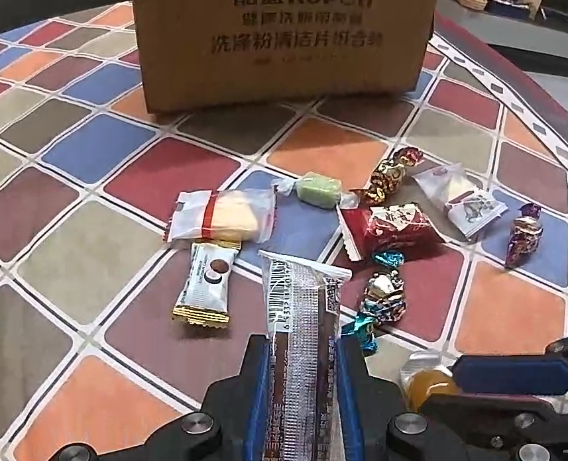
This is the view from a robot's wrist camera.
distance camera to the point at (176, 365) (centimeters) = 17.1
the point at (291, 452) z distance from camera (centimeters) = 10.1
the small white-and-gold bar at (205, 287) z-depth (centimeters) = 18.6
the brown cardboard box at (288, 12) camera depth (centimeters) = 25.6
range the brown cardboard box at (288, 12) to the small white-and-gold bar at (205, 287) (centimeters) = 19.6
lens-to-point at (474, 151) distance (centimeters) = 29.5
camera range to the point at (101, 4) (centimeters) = 54.8
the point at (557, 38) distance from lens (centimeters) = 204.8
